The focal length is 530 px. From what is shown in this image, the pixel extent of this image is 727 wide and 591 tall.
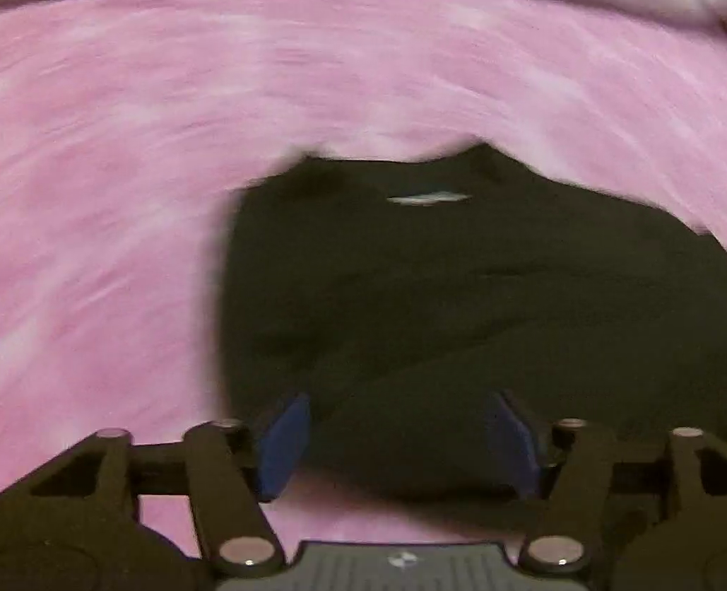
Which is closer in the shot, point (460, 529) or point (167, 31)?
point (460, 529)

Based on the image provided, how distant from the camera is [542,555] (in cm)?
6.3

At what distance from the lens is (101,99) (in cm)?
41.5

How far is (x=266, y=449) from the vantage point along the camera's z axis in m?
0.107

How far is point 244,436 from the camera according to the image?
4.34 inches

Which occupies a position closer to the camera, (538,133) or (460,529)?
(460,529)

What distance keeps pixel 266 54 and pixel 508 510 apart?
444 mm

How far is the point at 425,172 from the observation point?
1.326 feet

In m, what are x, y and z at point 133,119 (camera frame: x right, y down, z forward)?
(-0.201, -0.149, 0.409)

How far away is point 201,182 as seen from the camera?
0.385 meters

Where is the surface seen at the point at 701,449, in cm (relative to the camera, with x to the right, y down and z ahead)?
(6.5, 3.1, 8.5)

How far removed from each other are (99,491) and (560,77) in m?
0.604

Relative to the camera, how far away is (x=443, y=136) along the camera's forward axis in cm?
45.2

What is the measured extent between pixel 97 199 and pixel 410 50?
34.2 cm

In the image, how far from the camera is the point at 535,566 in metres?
0.062

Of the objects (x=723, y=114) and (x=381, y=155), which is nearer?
(x=381, y=155)

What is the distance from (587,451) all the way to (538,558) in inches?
1.37
